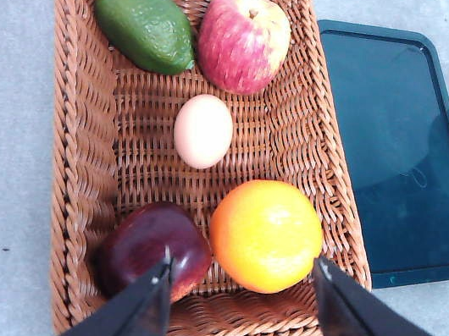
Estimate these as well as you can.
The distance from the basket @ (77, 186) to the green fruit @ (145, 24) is 5.0 inches.
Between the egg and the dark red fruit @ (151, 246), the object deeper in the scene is the egg.
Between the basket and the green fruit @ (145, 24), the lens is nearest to the basket.
